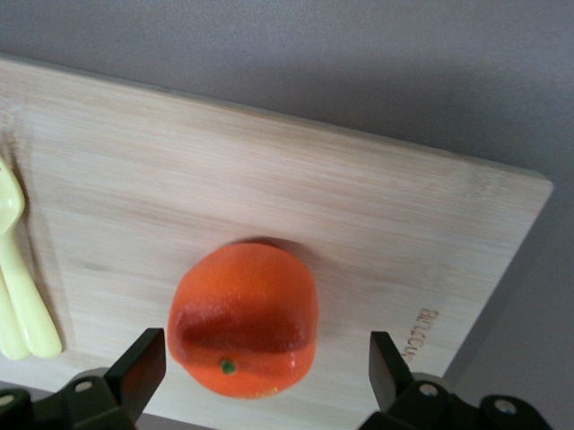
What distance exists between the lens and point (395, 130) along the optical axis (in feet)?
0.54

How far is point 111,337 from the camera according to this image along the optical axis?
230 millimetres

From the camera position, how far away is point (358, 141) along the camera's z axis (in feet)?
0.52

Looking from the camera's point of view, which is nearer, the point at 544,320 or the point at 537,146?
the point at 537,146

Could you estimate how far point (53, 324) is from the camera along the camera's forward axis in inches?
8.91

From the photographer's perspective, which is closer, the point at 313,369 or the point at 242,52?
the point at 242,52

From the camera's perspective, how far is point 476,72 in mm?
151

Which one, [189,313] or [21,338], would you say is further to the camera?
[21,338]

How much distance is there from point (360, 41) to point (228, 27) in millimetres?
58

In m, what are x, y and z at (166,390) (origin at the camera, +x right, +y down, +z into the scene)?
(-0.089, 0.123, 0.248)

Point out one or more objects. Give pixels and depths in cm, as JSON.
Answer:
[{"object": "orange", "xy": [244, 319], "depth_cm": 14.5}]

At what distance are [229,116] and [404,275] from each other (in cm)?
12.1

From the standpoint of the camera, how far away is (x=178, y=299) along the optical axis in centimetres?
16.0

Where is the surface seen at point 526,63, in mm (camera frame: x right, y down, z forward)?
(102, -67, 148)

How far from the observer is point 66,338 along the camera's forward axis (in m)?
0.23

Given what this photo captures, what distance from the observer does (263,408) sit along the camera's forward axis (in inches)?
9.67

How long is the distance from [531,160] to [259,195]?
132 millimetres

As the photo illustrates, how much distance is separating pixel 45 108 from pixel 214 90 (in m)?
0.08
